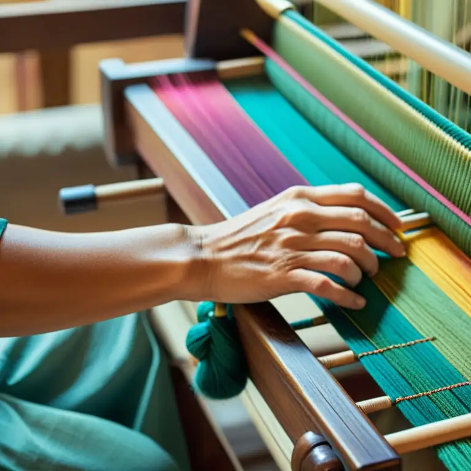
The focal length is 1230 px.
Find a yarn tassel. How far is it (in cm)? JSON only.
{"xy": [218, 353], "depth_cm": 96.3}
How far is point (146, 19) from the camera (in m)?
1.427
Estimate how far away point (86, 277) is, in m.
0.920
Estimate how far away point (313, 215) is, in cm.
97.1
